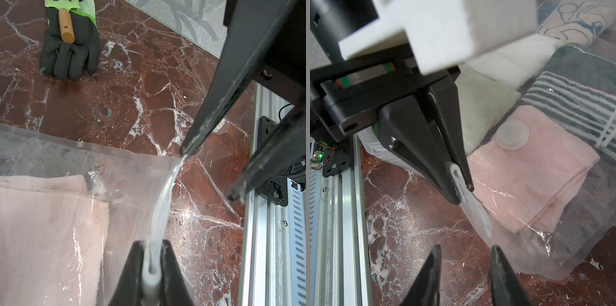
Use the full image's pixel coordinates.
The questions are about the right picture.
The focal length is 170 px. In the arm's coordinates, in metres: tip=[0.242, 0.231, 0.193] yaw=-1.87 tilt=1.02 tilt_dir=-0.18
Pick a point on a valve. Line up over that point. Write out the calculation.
Valve: at (512, 135)
Going straight down, the gripper lands at: (490, 261)
Gap right in the picture: about 0.053 m
Gap up in the picture: about 0.171 m
Picture right, in the arm's axes = (cos(yaw), sin(yaw)) = (cos(-1.87), sin(-1.87)) = (-0.295, -0.956)
Picture up, in the arm's axes = (-sin(yaw), cos(yaw)) = (0.956, -0.295)
Move = gap right * picture right + gap up * picture up = 0.053 * (-0.295, -0.956) + 0.171 * (0.956, -0.295) = (0.148, -0.101) m
Goal = tip + move = (0.242, 0.231) + (0.148, -0.101) = (0.390, 0.130) m
Distance to move = sqrt(0.148^2 + (-0.101)^2) = 0.179 m
Lined up to begin with (within 0.02 m)? 0.179 >= 0.02, so no
